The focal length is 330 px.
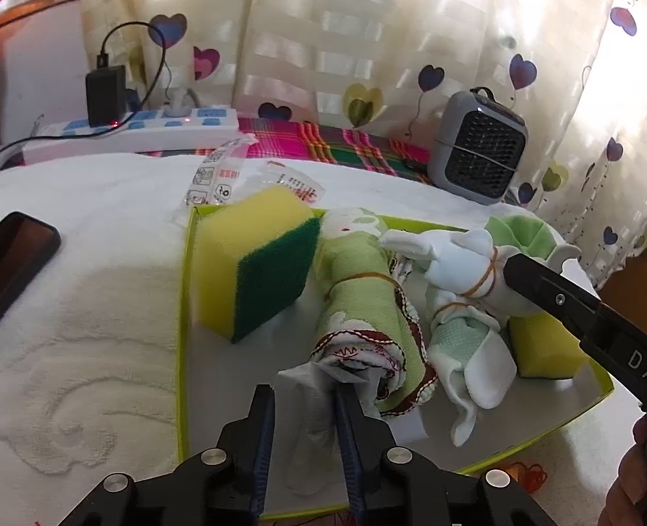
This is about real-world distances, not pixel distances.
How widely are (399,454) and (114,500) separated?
0.233ft

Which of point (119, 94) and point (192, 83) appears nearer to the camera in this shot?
point (119, 94)

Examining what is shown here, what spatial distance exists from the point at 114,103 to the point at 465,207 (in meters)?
0.41

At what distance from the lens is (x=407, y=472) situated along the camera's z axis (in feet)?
0.21

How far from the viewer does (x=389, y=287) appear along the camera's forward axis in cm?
13.6

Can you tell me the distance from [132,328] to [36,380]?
0.06m

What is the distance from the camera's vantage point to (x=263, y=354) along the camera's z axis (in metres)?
0.15

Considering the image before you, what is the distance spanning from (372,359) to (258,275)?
0.05 meters

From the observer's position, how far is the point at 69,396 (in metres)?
0.10

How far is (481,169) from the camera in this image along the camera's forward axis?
35.5cm

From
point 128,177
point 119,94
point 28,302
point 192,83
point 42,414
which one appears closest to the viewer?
point 42,414

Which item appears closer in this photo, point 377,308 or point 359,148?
point 377,308

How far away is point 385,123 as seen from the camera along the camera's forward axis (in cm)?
44.9

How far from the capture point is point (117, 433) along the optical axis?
103mm

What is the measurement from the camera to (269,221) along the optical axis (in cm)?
12.5

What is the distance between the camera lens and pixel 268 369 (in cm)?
14.1

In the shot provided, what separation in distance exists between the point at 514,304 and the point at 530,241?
6.2cm

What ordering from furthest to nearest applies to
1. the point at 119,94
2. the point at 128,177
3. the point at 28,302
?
the point at 119,94, the point at 128,177, the point at 28,302

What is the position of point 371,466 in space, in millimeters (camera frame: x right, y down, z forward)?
(13, 50, 69)

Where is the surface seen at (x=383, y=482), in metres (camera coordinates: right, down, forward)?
(0.016, 0.052, 0.065)

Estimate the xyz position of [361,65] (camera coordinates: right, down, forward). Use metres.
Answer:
(0.054, -0.269, 0.380)

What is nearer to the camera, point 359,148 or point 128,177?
point 128,177

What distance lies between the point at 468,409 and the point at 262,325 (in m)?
0.11
